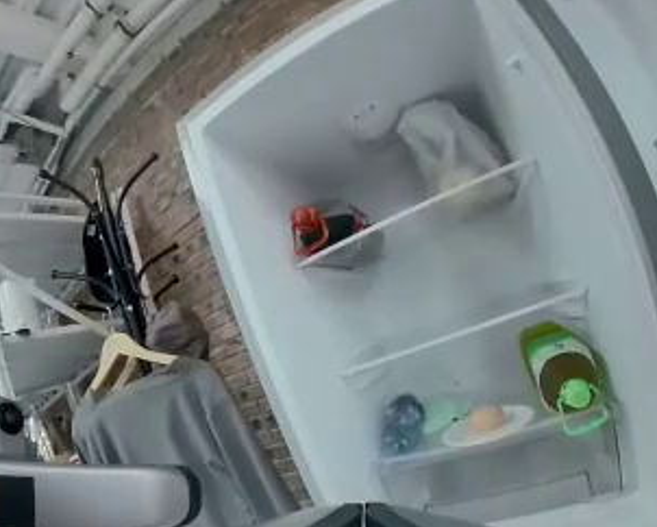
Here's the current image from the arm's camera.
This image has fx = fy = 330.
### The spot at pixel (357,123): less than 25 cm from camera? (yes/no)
no

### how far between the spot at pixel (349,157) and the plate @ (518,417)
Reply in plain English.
Around 59.4 cm, point to point.

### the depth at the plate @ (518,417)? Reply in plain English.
Estimated at 41.3 cm.

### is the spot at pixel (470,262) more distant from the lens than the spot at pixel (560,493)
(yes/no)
yes

